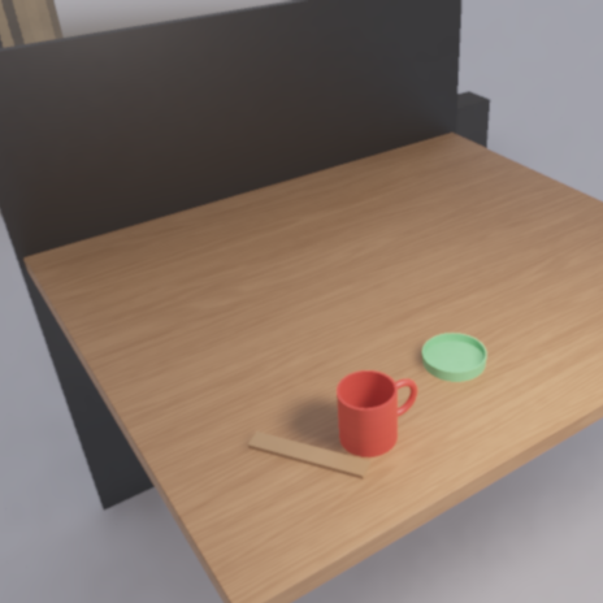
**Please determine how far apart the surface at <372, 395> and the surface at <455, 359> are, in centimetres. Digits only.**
17

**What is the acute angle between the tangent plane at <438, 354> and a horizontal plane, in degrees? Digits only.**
0

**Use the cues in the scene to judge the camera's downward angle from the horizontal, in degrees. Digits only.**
34

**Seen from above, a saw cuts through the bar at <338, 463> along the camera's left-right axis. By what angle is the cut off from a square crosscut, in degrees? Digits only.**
62

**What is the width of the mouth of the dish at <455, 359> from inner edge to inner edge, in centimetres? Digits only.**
9

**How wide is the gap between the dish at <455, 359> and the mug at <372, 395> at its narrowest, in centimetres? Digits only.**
8

